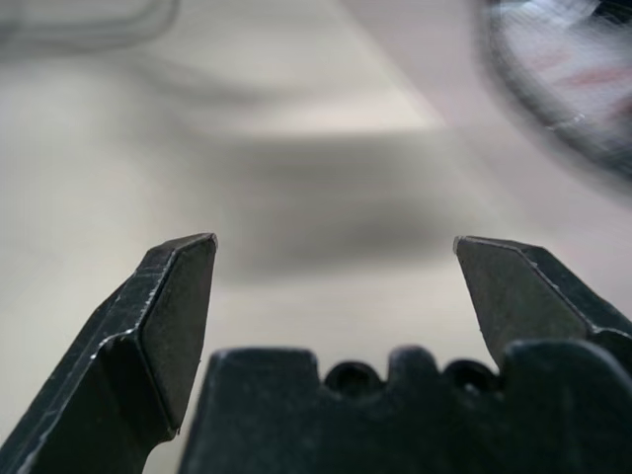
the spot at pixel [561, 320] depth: 0.065 metres
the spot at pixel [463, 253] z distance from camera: 0.102 metres
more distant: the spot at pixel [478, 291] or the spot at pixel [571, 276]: the spot at pixel [478, 291]
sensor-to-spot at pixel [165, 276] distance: 0.070 metres
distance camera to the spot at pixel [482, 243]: 0.092 metres
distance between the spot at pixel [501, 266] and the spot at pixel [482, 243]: 0.011 metres
